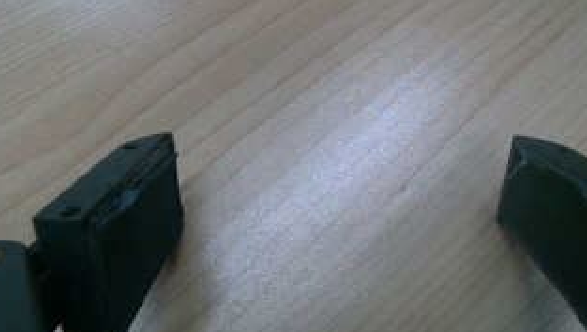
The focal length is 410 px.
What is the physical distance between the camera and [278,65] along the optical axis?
0.408 feet

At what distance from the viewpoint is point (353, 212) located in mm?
105

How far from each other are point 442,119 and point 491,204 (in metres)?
0.027

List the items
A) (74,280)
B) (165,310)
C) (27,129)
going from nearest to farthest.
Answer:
1. (74,280)
2. (165,310)
3. (27,129)

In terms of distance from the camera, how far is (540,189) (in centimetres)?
7.6

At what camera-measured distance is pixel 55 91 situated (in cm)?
12.3

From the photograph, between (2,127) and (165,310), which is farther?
(2,127)

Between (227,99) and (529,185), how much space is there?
0.081 m

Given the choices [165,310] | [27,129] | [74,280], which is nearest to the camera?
[74,280]

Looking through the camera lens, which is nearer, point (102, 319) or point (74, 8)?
point (102, 319)

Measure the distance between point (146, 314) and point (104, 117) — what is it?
5.6 cm

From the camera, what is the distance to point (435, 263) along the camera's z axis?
0.326 feet

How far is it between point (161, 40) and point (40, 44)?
0.037 metres

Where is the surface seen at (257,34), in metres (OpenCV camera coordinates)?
(-0.011, -0.041, 0.129)

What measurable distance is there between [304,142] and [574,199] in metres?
0.065

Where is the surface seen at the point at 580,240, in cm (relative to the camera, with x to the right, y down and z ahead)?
(5.1, 1.3, 6.9)

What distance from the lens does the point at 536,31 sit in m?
0.128

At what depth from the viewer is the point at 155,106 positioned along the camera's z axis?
120 millimetres

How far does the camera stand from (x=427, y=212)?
4.11 inches

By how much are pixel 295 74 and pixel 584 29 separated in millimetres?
96

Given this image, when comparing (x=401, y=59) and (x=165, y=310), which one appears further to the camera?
(x=401, y=59)

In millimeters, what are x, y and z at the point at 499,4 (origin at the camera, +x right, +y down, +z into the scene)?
(69, -54, 132)

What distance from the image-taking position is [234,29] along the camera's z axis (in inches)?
5.13
